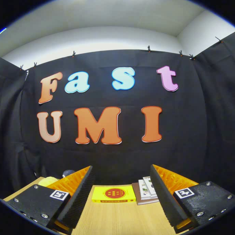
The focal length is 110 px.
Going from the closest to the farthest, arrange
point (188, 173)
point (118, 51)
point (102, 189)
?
1. point (102, 189)
2. point (188, 173)
3. point (118, 51)

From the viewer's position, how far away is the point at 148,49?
0.867m

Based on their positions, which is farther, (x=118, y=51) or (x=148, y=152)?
(x=118, y=51)

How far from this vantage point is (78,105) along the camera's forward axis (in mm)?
867

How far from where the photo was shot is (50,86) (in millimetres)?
941

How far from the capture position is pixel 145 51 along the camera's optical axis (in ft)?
2.859

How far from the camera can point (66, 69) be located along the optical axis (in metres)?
0.955

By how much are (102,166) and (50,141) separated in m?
0.525

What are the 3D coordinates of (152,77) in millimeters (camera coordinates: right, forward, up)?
(281, 830, 378)

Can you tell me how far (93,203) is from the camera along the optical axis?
1.448 ft

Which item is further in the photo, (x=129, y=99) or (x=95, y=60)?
(x=95, y=60)

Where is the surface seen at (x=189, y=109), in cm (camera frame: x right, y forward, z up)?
(57.1, 75.7, 7.6)

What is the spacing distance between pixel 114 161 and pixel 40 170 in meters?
0.845

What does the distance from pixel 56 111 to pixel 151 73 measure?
0.897 m

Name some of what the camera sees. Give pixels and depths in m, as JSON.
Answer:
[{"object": "black cloth wall", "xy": [206, 131], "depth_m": 0.709}]

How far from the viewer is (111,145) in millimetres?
800

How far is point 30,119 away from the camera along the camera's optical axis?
92.2 cm

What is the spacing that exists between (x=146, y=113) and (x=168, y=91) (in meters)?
0.273
